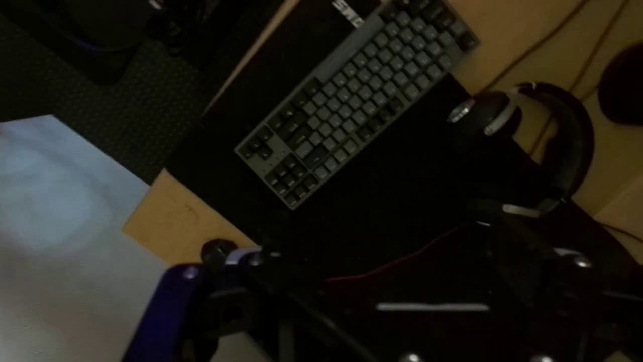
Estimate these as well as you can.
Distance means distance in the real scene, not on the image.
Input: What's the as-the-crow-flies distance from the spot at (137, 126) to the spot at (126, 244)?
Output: Around 522 mm, point to point.
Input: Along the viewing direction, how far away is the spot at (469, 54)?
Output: Estimated at 528 mm.
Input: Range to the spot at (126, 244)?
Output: It's 1117 mm away.
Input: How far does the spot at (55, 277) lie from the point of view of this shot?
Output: Roughly 877 mm from the viewpoint.
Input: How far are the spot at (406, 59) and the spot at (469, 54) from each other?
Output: Around 99 mm, point to point.
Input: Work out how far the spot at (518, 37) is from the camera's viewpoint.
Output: That's 520 mm.
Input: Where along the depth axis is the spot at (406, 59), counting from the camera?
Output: Estimated at 506 mm.
